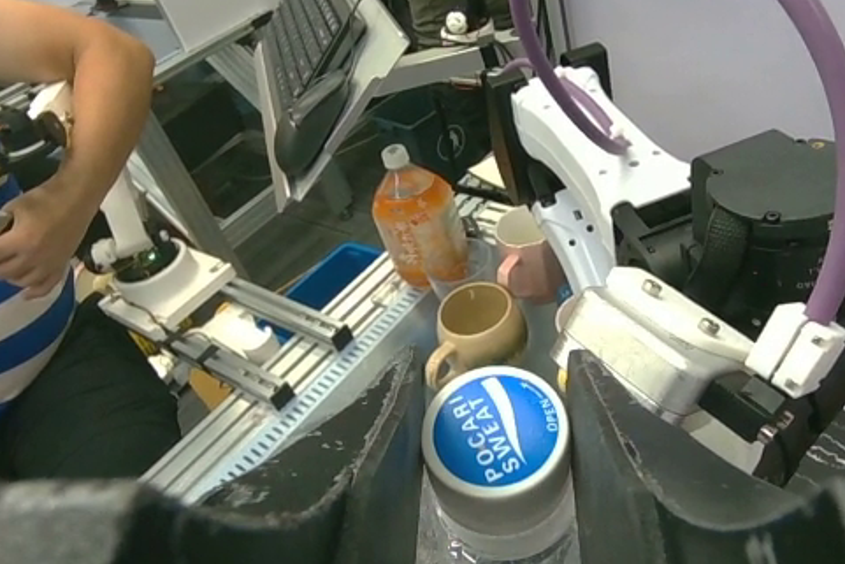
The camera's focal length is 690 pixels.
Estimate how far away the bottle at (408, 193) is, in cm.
87.4
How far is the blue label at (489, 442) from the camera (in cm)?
12.7
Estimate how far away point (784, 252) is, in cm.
23.3
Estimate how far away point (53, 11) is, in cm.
81.9
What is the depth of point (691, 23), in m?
0.663
